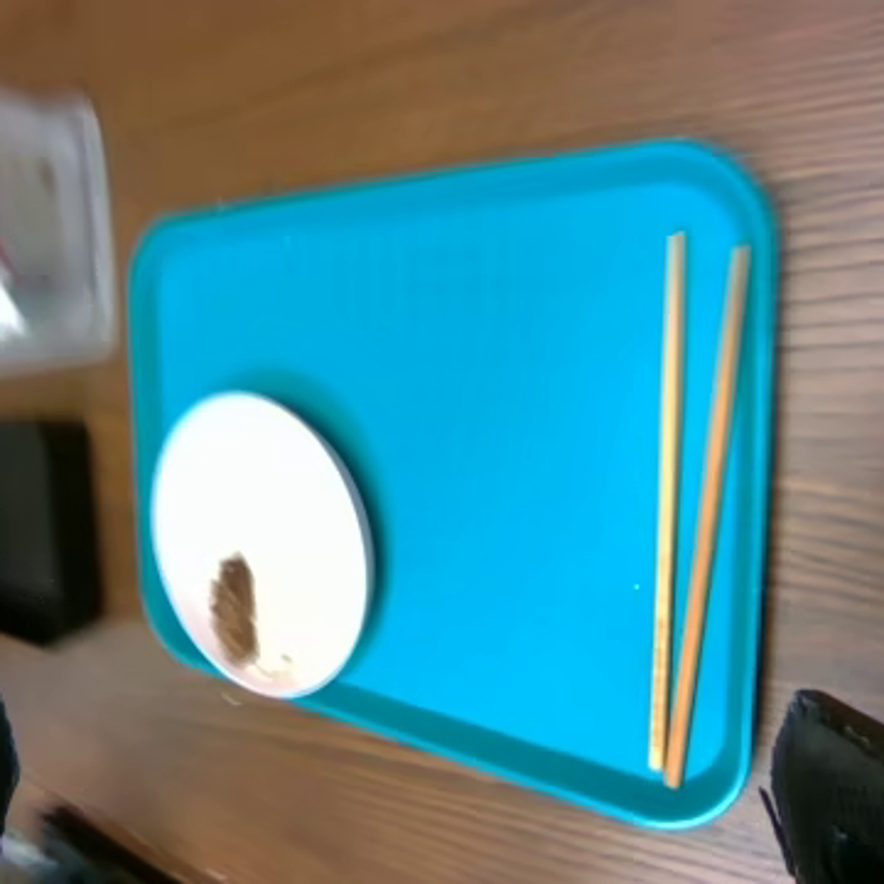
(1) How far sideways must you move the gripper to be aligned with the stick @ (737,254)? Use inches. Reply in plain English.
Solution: The left/right gap between the gripper fingers and the stick @ (737,254) measures 5.5 in right.
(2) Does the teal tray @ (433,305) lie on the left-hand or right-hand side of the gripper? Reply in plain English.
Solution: With the gripper as reference, the teal tray @ (433,305) sits to the right.
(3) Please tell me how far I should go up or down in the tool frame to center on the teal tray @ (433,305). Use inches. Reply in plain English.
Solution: The up/down offset of the teal tray @ (433,305) from the tool axis, in the gripper frame, is 1.6 in down.
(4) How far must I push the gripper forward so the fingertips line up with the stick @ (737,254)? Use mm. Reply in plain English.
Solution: In the pointing direction, the distance still to close between the jaws and the stick @ (737,254) is 255 mm.
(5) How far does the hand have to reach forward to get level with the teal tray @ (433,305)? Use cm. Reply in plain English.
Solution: Only counting the approach direction, the teal tray @ (433,305) is forward of the fingertip plane by 34.3 cm.
